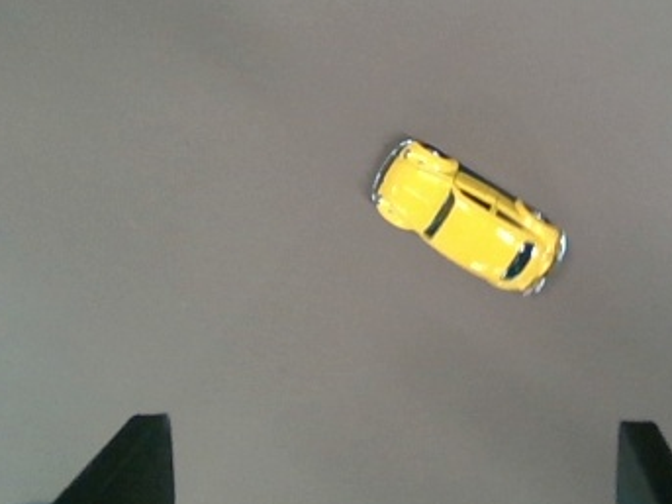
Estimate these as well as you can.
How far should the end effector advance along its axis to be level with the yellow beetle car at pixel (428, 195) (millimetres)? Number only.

245

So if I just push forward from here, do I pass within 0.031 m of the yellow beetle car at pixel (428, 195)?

Yes.

